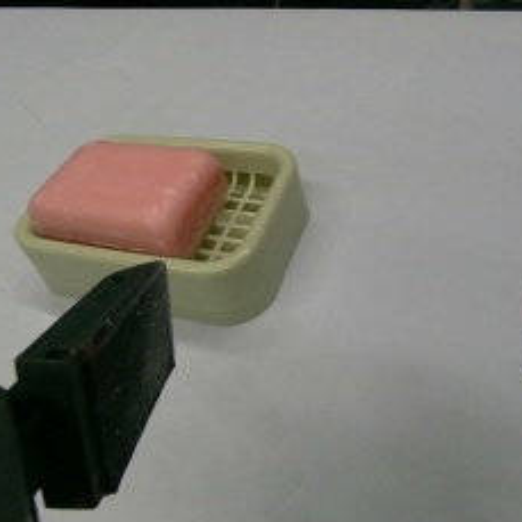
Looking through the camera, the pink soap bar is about 20.6 centimeters away.
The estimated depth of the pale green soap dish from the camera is 19.3 centimeters.
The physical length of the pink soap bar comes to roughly 7.8 centimeters.
